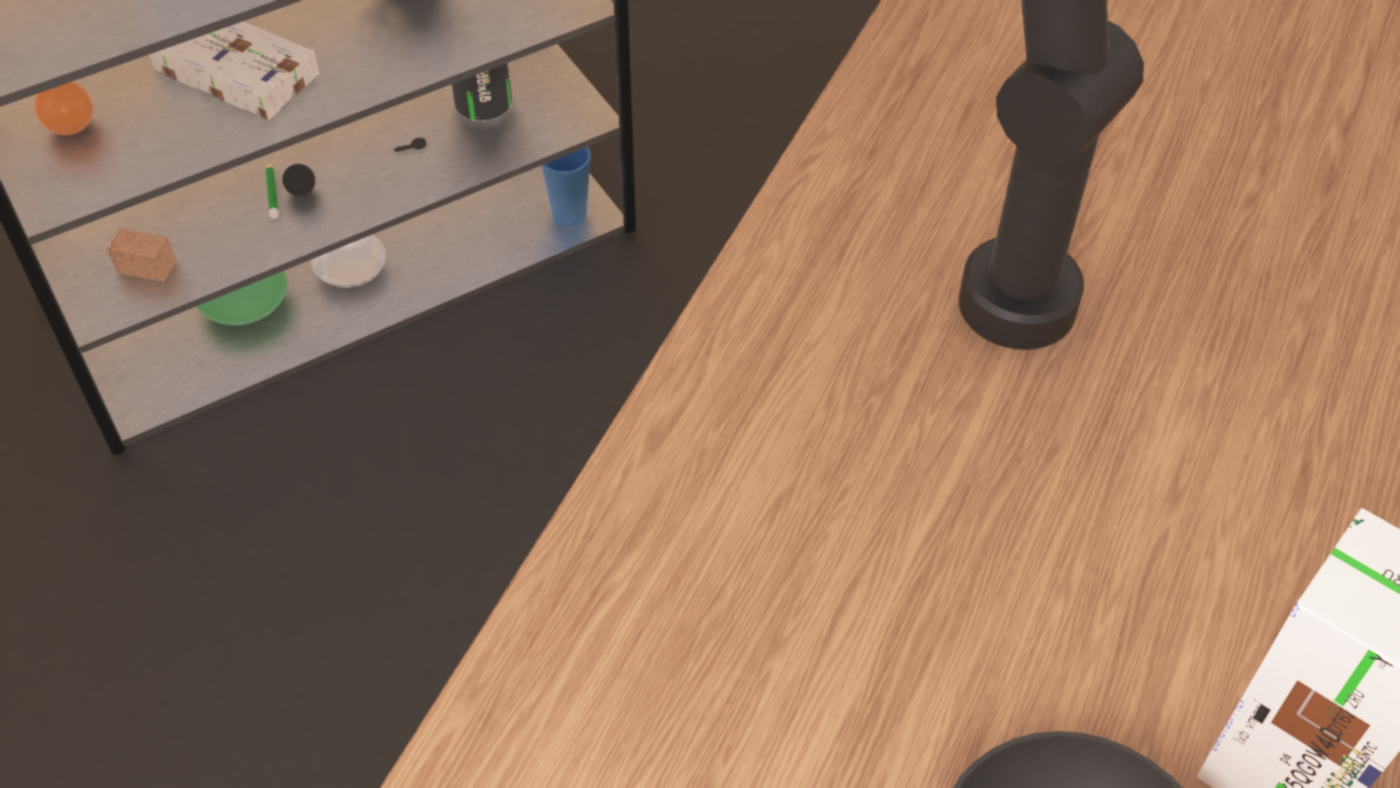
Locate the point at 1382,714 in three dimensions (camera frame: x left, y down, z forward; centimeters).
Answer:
(-32.2, 15.1, 76.1)

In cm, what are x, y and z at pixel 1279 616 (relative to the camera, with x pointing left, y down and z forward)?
(-34.6, 13.3, 96.3)

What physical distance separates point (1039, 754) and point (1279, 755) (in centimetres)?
12.3

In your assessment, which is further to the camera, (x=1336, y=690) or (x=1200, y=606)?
(x=1200, y=606)

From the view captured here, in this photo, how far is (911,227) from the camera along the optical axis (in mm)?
1159

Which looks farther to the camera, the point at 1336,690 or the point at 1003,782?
the point at 1003,782

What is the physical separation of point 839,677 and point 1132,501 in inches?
8.96

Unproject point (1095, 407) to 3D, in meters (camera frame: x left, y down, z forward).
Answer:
(-0.260, 0.009, 1.060)

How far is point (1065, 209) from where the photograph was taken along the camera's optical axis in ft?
3.299

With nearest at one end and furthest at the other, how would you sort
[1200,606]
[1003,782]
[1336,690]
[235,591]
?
[1336,690] → [1003,782] → [1200,606] → [235,591]

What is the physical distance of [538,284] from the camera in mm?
2147

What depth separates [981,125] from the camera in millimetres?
1226

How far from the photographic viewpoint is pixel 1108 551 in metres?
0.991

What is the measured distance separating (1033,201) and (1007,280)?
0.077 m

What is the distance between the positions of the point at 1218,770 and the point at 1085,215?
1.447 feet

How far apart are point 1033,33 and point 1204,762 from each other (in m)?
0.418

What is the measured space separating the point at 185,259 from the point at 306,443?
264 millimetres

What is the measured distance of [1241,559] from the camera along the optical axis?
0.988 m

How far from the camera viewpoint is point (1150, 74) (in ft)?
4.143

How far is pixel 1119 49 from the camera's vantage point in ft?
3.085

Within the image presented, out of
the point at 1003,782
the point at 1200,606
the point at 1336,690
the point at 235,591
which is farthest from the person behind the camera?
the point at 235,591

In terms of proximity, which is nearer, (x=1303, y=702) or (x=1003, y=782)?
(x=1303, y=702)

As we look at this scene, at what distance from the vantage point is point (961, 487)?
1.020m
